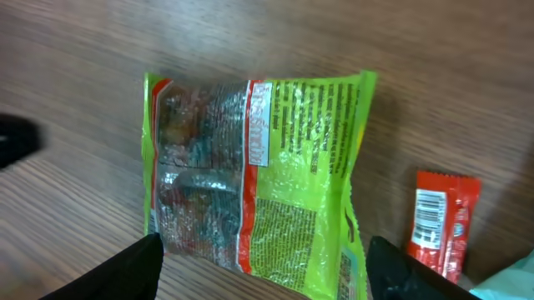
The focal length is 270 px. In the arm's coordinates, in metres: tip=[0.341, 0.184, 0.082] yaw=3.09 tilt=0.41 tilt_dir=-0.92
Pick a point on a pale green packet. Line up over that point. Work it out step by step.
Pale green packet: pixel (253, 142)
Where the gripper would land: (294, 197)
Error right in the image: about -0.025 m
Error up in the image: about 0.031 m
Image right, in the arm's axes = (cos(yaw), sin(yaw)) = (cos(3.09), sin(3.09)) = (-0.999, 0.052)
Image up, in the arm's axes = (-sin(yaw), cos(yaw)) = (-0.052, -0.999)
Move = error right * image right + error up * image up = -0.025 * (-0.999, 0.052) + 0.031 * (-0.052, -0.999) = (0.023, -0.032) m
Goal = tip + move = (0.341, 0.184) + (0.023, -0.032) = (0.364, 0.152) m
Distance to move = sqrt(0.023^2 + (-0.032)^2) = 0.039 m
Lined up before moving (within 0.02 m)? 0.039 >= 0.02, so no
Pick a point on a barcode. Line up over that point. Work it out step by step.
Barcode: pixel (430, 199)
Where the gripper would land: (294, 197)
Error right in the image: about 0.075 m
Error up in the image: about 0.000 m
Image right, in the arm's axes = (cos(yaw), sin(yaw)) = (cos(3.09), sin(3.09)) = (-0.999, 0.052)
Image up, in the arm's axes = (-sin(yaw), cos(yaw)) = (-0.052, -0.999)
Move = error right * image right + error up * image up = 0.075 * (-0.999, 0.052) + 0.000 * (-0.052, -0.999) = (-0.075, 0.004) m
Goal = tip + move = (0.341, 0.184) + (-0.075, 0.004) = (0.266, 0.188) m
Distance to move = sqrt((-0.075)^2 + 0.004^2) = 0.075 m
Lined up before moving (within 0.02 m)? 0.075 >= 0.02, so no
